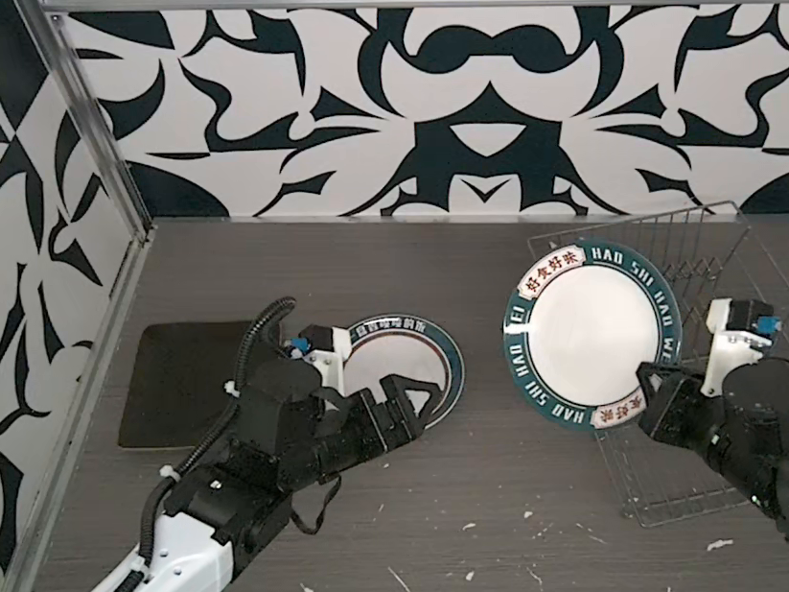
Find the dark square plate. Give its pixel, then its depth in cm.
(157, 351), 104.9 cm
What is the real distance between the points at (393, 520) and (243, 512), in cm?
36.8
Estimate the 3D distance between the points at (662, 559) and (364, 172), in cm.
74.4
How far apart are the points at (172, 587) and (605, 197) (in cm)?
96.4
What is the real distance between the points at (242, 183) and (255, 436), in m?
0.728
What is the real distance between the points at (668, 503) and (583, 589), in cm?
15.0
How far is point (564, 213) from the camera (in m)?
1.293
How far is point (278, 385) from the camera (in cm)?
61.0
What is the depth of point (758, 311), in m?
0.634
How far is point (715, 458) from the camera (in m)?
0.611
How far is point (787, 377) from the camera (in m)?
0.531
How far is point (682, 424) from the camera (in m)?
0.645
